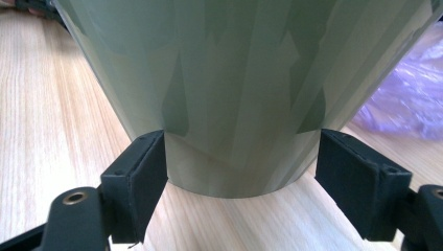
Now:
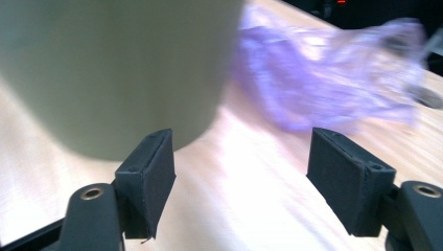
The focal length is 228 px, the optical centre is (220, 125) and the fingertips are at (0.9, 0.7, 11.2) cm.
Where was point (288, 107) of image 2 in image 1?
[377, 106]
